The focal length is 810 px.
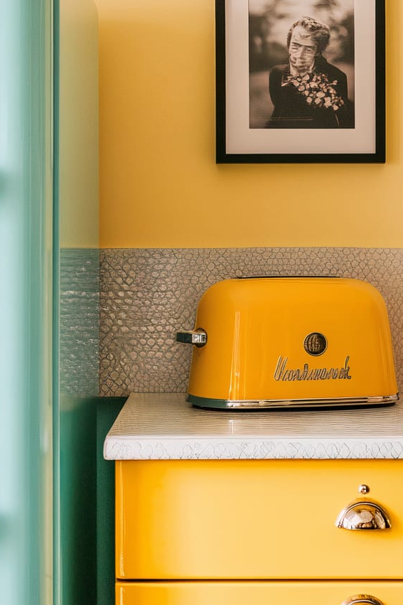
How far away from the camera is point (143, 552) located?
4.08 feet

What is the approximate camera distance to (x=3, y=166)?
1000mm

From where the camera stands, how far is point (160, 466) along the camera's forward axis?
1.24 meters

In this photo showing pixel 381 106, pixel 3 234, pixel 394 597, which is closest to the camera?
pixel 3 234

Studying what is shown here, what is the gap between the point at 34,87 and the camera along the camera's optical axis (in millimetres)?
1008

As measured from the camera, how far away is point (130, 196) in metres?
1.66

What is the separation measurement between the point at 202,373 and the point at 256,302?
17 centimetres

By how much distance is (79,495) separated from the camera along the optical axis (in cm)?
140

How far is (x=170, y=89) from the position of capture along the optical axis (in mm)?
1648

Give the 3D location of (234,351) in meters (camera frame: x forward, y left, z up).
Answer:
(1.41, -0.06, -0.08)

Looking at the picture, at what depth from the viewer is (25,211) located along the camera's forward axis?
1011mm

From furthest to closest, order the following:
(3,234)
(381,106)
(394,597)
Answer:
(381,106)
(394,597)
(3,234)

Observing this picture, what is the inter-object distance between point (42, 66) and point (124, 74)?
0.65m

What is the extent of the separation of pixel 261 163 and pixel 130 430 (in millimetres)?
636

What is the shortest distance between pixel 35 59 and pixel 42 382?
41 cm

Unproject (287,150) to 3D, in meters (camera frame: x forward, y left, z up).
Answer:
(1.64, -0.18, 0.31)

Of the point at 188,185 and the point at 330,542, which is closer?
the point at 330,542

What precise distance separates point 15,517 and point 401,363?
35.7 inches

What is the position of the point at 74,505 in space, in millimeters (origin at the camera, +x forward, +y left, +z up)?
(1334, 203, -322)

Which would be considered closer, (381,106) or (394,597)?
(394,597)

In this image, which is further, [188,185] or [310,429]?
[188,185]

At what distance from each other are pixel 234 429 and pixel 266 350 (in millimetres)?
175

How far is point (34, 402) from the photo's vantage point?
1038 mm
